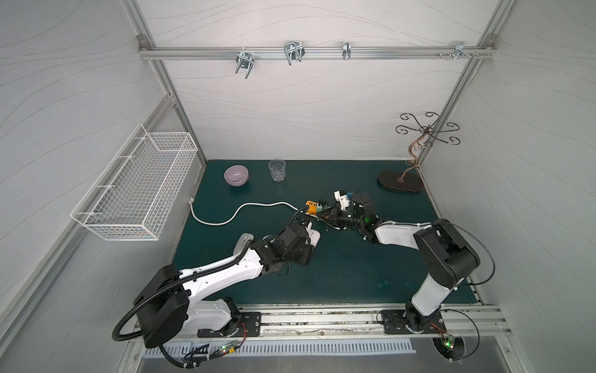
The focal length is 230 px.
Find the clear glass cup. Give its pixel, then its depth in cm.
(277, 166), 116.0 cm
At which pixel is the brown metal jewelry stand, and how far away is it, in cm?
(411, 179), 111.8 cm
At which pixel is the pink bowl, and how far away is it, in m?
(237, 176), 1.130 m
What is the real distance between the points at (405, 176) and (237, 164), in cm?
82.9
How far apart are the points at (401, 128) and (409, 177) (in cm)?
31.9
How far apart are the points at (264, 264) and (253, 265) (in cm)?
2.7
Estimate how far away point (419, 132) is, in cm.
90.9
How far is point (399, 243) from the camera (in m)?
0.617
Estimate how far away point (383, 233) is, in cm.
67.2
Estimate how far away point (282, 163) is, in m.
1.126
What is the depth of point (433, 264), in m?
0.497
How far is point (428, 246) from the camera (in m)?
0.495
